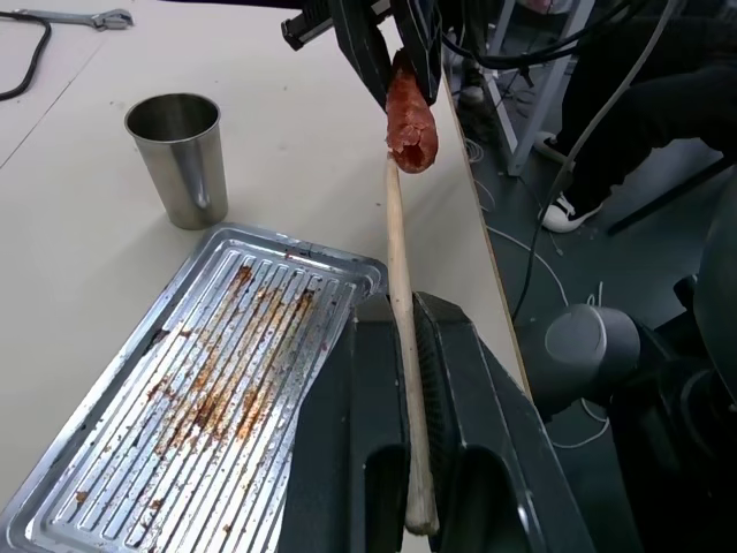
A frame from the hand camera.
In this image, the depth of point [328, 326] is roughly 31.9 cm.
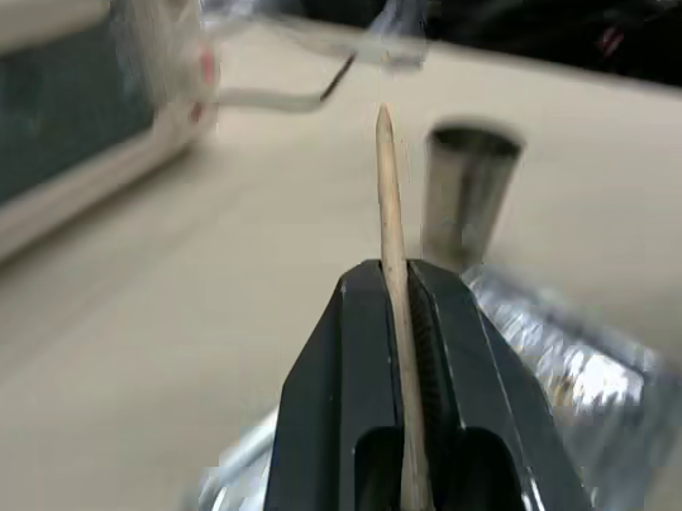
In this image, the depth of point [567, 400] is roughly 23.8 cm.
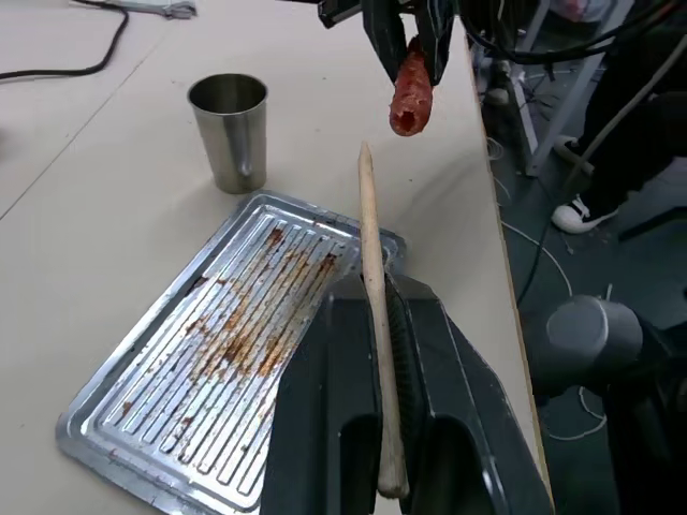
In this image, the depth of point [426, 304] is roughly 7.6 cm.
